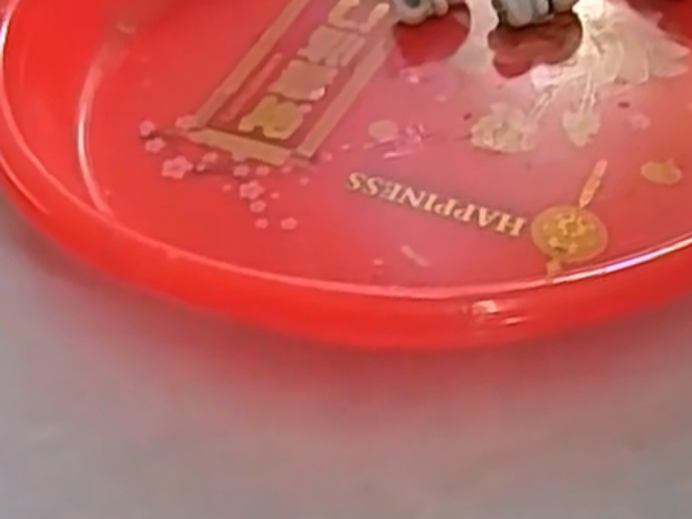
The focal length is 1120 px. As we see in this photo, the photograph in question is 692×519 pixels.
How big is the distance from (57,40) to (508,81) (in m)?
0.11

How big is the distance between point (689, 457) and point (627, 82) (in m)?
0.11

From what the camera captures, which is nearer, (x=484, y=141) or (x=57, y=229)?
(x=57, y=229)

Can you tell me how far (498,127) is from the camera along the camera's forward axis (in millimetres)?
262

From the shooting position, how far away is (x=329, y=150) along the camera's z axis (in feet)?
0.85

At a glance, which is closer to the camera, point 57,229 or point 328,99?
point 57,229

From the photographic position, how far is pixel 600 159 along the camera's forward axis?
0.821 feet

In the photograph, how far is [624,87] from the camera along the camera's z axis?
0.27 meters

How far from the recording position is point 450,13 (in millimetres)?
292

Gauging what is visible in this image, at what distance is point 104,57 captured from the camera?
29.1 cm

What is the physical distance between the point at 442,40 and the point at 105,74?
0.285 feet

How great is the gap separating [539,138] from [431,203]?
0.03 metres

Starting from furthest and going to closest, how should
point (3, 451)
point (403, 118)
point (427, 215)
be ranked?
point (403, 118) → point (427, 215) → point (3, 451)

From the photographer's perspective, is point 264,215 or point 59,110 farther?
point 59,110

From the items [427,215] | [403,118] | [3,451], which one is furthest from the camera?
[403,118]

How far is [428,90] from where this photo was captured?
272mm

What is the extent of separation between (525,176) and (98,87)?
0.365ft

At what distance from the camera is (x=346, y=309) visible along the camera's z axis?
0.627 feet

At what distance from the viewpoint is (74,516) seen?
201 mm

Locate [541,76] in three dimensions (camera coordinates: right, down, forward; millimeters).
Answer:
(48, -45, 273)

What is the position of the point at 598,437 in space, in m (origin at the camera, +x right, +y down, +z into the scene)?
(0.045, 0.032, 0.202)

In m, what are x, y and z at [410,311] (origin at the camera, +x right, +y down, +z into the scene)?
(0.011, 0.009, 0.191)
